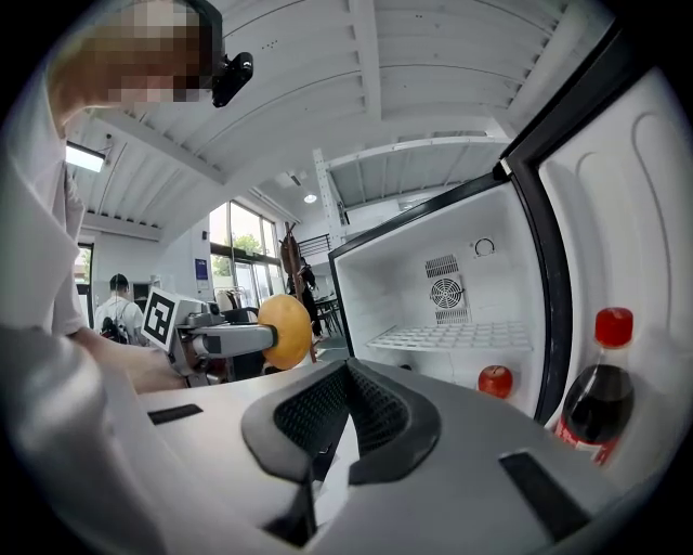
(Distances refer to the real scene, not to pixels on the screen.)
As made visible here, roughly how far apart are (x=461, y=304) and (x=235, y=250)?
5.121 m

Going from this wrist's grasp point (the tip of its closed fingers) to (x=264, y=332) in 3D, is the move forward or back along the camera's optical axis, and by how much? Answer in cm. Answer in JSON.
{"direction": "forward", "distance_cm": 4.8}

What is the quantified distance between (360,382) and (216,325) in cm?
20.7

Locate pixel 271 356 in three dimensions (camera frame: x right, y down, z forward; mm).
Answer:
(-86, 87, 165)

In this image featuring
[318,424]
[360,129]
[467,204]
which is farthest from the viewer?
[360,129]

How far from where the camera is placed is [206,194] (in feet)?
5.206

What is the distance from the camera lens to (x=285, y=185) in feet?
14.878

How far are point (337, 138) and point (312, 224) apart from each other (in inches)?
213.59

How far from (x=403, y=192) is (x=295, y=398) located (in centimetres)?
153.7

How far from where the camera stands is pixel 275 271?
583.7 centimetres

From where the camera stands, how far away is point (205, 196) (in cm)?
161.2

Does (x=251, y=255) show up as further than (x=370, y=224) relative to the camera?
Yes

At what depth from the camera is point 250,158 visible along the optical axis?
4.789ft

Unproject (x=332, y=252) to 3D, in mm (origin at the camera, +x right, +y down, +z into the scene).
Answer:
(-36, -68, 412)

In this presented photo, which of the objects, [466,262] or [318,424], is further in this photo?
[466,262]

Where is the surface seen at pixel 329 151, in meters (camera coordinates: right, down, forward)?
(-0.183, -1.339, 1.459)

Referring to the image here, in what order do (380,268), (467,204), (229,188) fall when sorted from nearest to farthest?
(467,204) → (380,268) → (229,188)

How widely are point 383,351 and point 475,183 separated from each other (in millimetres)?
440

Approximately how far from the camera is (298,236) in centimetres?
683.9

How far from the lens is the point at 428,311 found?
0.442m

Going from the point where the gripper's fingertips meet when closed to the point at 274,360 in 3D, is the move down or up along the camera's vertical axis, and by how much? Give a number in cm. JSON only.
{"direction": "down", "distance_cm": 4.0}

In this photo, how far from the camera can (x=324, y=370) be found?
9.2cm

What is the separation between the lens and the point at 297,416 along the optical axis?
0.061m

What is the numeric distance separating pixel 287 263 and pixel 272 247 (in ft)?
18.032

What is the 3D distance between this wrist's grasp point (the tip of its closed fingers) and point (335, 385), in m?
0.022

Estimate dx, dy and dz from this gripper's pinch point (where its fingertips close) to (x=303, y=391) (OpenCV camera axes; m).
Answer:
(-0.013, 0.000, -0.040)

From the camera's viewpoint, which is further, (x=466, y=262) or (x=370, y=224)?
(x=370, y=224)
